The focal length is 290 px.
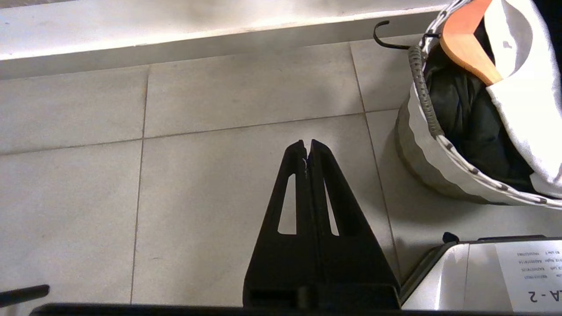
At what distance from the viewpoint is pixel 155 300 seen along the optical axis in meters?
0.612

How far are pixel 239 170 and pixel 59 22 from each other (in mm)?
557

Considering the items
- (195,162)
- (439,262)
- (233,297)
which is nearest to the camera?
(439,262)

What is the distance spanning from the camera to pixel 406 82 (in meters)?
0.770

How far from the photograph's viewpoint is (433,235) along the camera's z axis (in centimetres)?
64.1

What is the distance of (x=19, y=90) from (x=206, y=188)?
64.5 centimetres

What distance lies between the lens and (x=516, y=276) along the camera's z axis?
1.268 feet

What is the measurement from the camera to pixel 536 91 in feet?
1.312

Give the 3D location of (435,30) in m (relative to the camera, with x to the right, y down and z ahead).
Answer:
(0.230, -0.197, 0.435)

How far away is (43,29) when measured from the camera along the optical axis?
0.693 m

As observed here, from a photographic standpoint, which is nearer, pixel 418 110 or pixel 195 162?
pixel 418 110

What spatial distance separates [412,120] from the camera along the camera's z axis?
47.6 cm

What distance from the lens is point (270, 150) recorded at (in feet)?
2.375

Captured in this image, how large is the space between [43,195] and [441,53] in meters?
0.927

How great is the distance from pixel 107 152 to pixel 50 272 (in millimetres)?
303

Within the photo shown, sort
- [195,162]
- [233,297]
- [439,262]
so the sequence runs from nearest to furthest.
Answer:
[439,262] → [233,297] → [195,162]

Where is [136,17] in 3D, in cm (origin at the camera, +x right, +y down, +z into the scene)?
(-35.8, -34.4, 68.9)

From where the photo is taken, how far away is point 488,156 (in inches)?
16.15

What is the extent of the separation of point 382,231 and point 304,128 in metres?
0.311

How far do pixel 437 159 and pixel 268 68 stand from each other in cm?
52.6

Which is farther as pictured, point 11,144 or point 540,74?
point 11,144

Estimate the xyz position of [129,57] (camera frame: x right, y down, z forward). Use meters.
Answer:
(-0.434, -0.286, 0.798)

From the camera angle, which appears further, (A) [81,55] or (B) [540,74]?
(A) [81,55]
